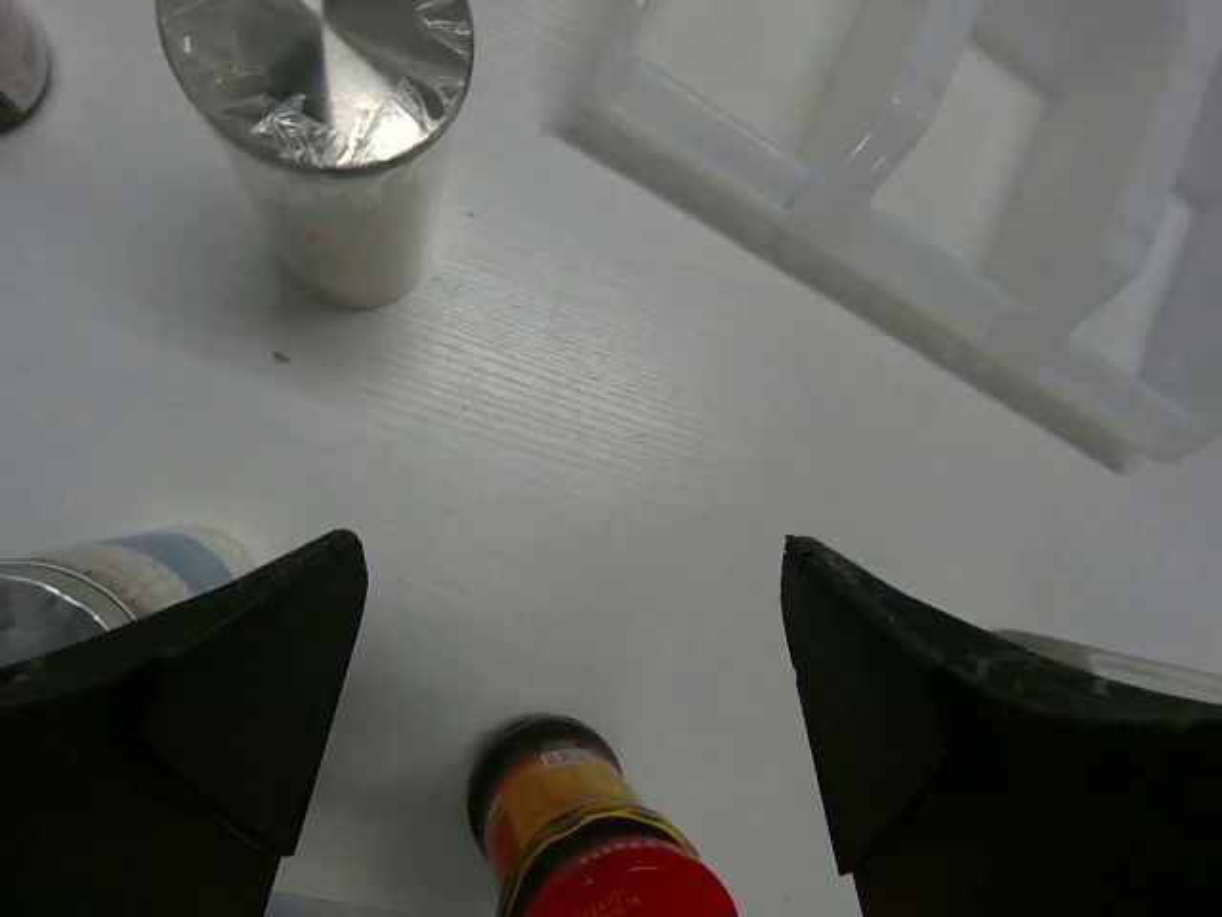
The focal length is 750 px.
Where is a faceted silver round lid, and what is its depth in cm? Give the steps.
Position in the image: (316, 85)
Opposite edges: (182, 85), (468, 85)
Span in the image = 468 - 182 = 286 px
Real span: about 6.2 cm
Distance = focal length * real span / span in the image = 750 * 6.2 / 286 = 16.3 cm
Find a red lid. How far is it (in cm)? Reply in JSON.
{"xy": [638, 877], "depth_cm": 20.0}
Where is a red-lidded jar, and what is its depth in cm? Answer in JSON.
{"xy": [569, 841], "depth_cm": 21.0}
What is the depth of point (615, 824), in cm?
21.5
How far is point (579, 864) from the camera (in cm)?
20.1
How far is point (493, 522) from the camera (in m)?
0.327
